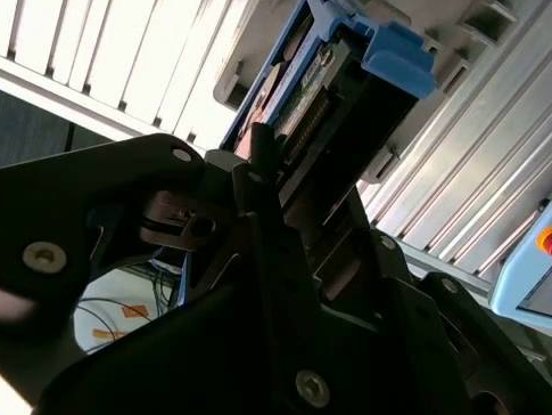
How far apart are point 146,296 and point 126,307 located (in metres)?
0.090

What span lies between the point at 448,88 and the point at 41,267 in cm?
43.0

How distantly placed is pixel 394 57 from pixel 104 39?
0.397 meters

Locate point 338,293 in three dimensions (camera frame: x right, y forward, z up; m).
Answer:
(0.017, 0.125, -0.024)

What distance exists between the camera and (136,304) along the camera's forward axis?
1.548 m

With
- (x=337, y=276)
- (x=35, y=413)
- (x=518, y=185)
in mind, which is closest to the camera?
(x=35, y=413)

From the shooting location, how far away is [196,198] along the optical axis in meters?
0.108

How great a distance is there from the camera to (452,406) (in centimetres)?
7.6

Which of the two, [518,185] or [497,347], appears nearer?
[497,347]

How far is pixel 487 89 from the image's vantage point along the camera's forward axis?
1.499ft

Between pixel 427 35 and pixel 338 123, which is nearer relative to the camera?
pixel 338 123

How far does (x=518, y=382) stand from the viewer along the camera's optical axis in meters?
0.099

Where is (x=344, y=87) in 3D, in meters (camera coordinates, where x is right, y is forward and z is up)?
(0.020, 0.131, 0.035)

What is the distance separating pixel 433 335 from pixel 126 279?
1.510m

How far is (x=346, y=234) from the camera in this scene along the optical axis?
13.5 cm

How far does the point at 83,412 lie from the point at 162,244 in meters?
0.055

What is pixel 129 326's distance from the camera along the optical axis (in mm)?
1606

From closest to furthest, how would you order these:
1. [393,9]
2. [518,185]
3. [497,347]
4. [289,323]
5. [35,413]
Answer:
[35,413] → [289,323] → [497,347] → [393,9] → [518,185]

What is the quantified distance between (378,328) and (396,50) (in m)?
0.070

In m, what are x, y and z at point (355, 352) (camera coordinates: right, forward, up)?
(0.015, 0.086, -0.027)

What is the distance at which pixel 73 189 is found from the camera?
85 millimetres

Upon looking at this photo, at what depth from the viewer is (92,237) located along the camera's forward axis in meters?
0.093

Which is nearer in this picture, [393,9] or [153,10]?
[393,9]
